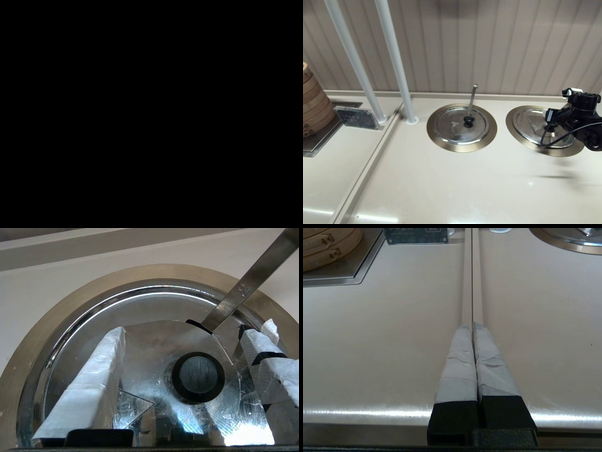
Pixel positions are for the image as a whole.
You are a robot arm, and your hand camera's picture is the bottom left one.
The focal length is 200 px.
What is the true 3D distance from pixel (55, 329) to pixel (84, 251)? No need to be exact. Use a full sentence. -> The distance separating pixel (55, 329) and pixel (84, 251) is roughly 114mm.
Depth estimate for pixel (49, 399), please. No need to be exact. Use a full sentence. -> Pixel (49, 399) lies at roughly 187mm from the camera.
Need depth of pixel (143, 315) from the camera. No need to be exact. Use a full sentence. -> Pixel (143, 315) lies at roughly 214mm from the camera.
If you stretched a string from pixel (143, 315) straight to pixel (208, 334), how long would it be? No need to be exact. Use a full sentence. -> Pixel (143, 315) and pixel (208, 334) are 70mm apart.
